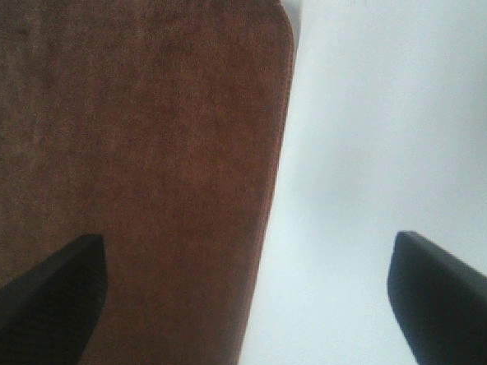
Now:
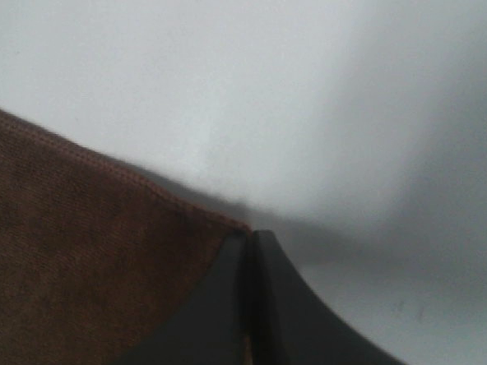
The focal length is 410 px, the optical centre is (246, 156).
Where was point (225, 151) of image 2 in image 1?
out of view
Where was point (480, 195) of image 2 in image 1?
out of view
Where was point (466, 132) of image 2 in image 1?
out of view
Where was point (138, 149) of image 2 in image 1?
out of view
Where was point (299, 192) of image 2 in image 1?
out of view
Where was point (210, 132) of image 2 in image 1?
out of view
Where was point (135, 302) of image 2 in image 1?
[205, 39]
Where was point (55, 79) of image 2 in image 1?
out of view
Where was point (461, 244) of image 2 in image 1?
out of view
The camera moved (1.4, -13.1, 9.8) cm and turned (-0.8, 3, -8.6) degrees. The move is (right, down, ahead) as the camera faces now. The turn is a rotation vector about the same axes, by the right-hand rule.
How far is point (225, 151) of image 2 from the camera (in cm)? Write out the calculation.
In image 1: out of view, so can't triangulate
Estimated depth ≈ 14.8 cm
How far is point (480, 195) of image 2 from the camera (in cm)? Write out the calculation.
In image 1: out of view, so can't triangulate
Estimated depth ≈ 13.1 cm
